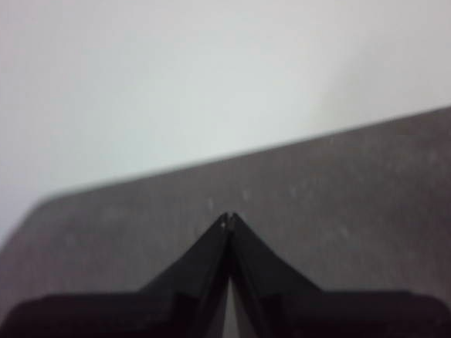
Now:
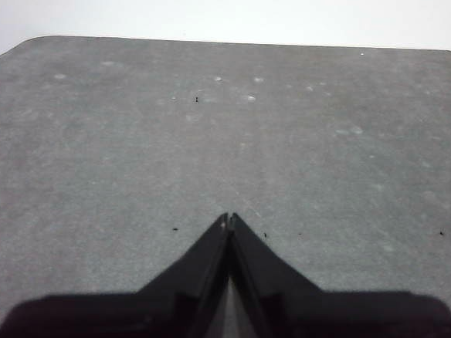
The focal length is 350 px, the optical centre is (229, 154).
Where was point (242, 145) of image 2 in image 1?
hidden
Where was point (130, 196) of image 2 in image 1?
out of view
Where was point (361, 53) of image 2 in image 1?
[331, 140]
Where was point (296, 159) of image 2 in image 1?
hidden
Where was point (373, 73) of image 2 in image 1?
[344, 163]
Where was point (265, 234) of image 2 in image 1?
out of view
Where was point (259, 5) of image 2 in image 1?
[230, 126]
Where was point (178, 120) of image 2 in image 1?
hidden
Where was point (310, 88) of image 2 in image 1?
[293, 196]
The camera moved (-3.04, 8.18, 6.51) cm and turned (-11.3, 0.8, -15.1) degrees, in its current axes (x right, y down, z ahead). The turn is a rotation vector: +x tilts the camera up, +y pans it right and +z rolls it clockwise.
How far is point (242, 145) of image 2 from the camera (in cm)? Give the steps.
In image 1: hidden, so can't triangulate
Depth ≈ 39.2 cm
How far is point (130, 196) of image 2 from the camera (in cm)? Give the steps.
In image 1: out of view, so can't triangulate
Depth ≈ 31.3 cm
